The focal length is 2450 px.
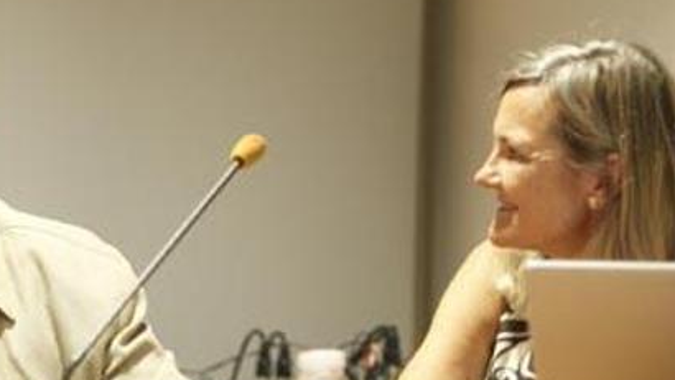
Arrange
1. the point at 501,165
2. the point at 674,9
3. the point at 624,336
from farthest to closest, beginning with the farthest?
the point at 674,9, the point at 501,165, the point at 624,336

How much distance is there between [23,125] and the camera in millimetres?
4996

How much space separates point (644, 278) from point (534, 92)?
0.79 m

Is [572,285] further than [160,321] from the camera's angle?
No

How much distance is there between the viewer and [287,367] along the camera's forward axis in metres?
4.98

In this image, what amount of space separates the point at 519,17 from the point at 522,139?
69.2 inches

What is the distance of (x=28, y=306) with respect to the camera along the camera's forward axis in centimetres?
336

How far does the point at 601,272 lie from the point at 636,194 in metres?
0.71

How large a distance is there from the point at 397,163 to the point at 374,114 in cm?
11

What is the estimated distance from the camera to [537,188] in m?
3.16

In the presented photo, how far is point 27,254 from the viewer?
11.2ft

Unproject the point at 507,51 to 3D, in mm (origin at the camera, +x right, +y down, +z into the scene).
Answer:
(344, -279, 4950)

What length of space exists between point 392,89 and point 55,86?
0.70m

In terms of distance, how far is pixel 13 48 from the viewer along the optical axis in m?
4.98

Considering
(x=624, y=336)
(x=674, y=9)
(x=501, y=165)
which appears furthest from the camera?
(x=674, y=9)

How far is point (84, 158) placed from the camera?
502 cm

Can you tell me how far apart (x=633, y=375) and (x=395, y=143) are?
106 inches

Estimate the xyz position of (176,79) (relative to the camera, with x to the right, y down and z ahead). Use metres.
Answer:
(-0.33, -0.23, 5.04)

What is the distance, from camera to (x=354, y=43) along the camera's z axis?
511 cm

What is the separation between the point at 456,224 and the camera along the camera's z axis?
16.9 feet

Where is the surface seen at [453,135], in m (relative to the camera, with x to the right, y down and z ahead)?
(0.25, -0.12, 5.20)

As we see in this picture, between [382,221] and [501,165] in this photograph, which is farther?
[382,221]
